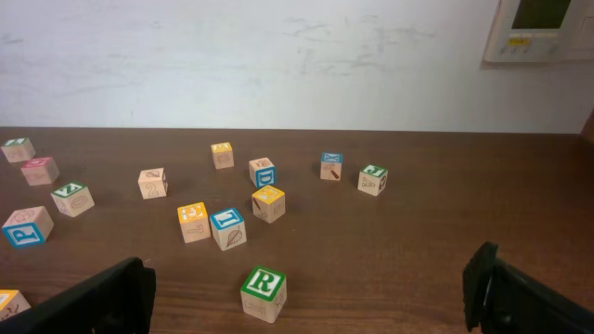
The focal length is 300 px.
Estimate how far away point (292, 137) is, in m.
0.592
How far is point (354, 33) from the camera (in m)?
0.531
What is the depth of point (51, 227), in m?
0.361
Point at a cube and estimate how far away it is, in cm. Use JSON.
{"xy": [227, 223], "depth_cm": 32.8}
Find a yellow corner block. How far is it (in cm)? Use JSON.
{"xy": [190, 212], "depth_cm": 34.2}
